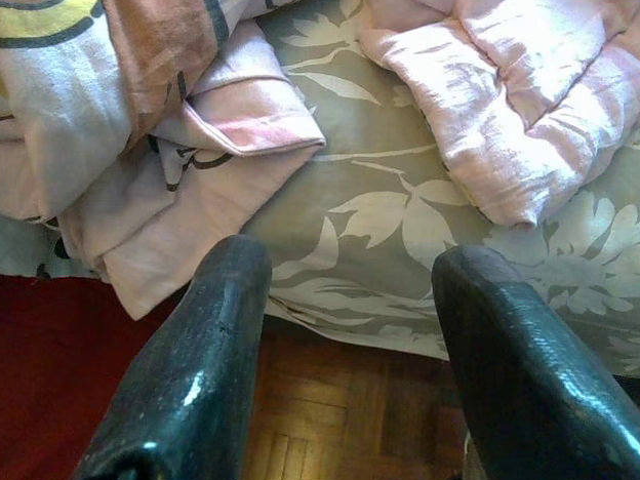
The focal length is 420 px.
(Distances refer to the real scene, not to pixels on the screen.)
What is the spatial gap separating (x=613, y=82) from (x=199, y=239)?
0.24 meters

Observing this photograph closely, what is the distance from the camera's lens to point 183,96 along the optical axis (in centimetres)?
21.5

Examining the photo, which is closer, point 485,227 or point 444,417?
point 485,227

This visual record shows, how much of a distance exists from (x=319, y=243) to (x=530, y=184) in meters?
0.12

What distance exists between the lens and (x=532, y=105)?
19.5 cm

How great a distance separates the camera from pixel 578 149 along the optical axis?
193mm

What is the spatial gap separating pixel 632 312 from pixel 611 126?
4.71 inches

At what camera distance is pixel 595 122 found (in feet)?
0.64

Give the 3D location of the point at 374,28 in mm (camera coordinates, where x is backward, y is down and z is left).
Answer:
(-232, -120, -31)

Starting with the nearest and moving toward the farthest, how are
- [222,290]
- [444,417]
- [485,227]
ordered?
[222,290], [485,227], [444,417]

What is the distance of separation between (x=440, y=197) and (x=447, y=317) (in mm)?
139

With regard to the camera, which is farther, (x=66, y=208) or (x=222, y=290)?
(x=66, y=208)

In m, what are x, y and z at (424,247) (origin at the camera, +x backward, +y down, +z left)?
(-0.239, 0.005, -0.060)

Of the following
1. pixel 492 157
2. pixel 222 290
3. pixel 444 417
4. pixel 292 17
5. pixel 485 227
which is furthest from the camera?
pixel 444 417

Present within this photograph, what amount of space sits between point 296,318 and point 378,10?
0.26 m

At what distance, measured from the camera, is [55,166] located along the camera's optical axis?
0.19m

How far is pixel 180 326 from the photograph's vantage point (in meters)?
0.06

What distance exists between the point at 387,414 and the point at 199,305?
0.56 meters

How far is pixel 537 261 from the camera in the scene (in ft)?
0.76

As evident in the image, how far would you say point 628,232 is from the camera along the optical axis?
0.21 metres

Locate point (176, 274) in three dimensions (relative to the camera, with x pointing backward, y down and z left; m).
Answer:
(-0.253, 0.021, 0.088)

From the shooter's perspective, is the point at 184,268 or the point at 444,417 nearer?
the point at 184,268

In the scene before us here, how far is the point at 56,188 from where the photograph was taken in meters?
0.20
